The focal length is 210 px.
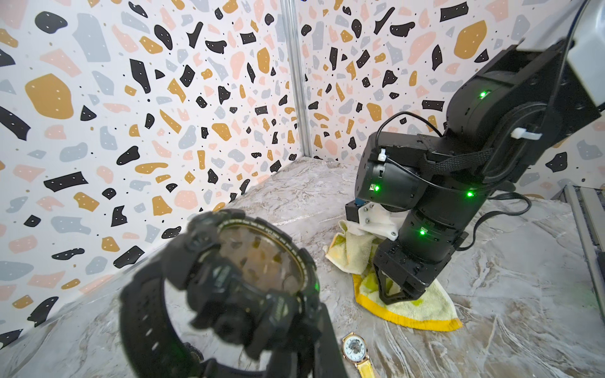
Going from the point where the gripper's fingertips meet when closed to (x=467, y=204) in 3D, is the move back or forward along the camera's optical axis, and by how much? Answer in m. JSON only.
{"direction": "forward", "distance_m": 0.102}

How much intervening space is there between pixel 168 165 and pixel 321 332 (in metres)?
0.578

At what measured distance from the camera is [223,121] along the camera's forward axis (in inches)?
24.08

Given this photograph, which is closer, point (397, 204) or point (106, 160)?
point (397, 204)

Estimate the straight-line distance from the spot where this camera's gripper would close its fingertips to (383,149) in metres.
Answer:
0.154

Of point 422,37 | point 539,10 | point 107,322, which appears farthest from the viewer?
point 422,37

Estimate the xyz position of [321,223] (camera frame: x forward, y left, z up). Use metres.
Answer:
(0.501, -0.054, -0.061)

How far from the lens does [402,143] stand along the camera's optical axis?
19.6 centimetres

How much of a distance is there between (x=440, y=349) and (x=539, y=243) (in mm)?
284

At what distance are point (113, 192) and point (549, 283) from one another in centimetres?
79.8

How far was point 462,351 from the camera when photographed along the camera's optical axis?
26.3 cm

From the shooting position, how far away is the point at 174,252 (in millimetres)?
66

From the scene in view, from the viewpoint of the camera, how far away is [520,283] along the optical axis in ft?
1.054

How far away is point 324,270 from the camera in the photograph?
393mm

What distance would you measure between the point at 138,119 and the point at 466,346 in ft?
2.248

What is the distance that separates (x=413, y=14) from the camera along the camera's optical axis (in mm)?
519

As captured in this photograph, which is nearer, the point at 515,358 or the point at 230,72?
the point at 515,358

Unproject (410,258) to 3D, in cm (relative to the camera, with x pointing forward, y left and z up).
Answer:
(25.4, -13.4, -6.9)

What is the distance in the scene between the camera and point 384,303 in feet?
1.010

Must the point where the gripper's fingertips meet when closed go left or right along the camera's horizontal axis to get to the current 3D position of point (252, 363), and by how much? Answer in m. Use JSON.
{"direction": "left", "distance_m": 0.062}

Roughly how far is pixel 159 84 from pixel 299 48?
46.1cm

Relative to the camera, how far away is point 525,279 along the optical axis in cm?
32.3

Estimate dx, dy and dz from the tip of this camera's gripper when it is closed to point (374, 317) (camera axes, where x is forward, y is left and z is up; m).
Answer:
(0.217, -0.112, -0.116)

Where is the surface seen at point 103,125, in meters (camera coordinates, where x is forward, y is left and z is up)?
(0.424, 0.391, 0.134)

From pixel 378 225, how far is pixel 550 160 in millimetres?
506

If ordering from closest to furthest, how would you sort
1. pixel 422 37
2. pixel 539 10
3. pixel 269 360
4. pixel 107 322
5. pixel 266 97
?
pixel 269 360, pixel 107 322, pixel 539 10, pixel 422 37, pixel 266 97

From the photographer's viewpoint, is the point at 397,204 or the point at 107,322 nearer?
the point at 397,204
